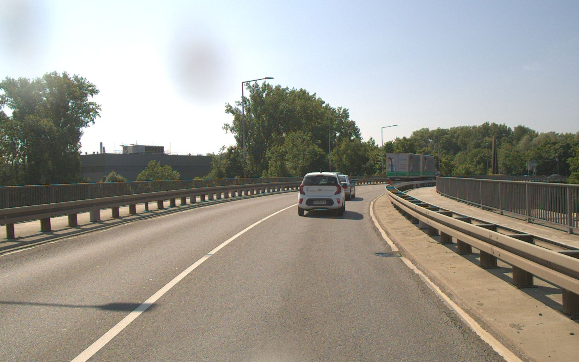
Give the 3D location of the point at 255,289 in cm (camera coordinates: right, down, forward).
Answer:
(-46, 137, 702)

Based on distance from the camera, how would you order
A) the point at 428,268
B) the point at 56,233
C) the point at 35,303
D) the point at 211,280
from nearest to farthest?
the point at 35,303
the point at 211,280
the point at 428,268
the point at 56,233

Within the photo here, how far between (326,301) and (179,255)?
419 cm

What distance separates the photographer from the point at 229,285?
7194 millimetres

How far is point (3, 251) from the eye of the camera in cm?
972

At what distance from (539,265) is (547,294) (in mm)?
818

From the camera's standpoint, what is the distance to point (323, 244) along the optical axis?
36.4 ft

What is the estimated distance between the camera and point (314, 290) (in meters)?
6.92

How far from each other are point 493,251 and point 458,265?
143 centimetres

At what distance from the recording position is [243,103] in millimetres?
42853

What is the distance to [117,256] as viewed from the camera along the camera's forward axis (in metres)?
9.60

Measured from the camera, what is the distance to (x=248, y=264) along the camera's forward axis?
28.9ft

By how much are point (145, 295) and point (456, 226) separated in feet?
16.8

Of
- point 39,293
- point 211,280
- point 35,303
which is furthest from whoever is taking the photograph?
point 211,280

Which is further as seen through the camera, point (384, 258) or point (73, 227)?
point (73, 227)

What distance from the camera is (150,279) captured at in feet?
24.8

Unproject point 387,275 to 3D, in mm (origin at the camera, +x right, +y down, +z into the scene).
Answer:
(1485, 1372, 8020)

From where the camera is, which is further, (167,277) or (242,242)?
(242,242)

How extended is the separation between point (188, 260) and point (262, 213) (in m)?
10.0

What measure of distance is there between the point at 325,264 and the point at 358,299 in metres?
2.43

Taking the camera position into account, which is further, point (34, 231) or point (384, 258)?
point (34, 231)

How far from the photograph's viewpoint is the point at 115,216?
1674cm

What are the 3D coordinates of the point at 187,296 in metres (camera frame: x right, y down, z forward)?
(-1.26, 1.37, 6.56)
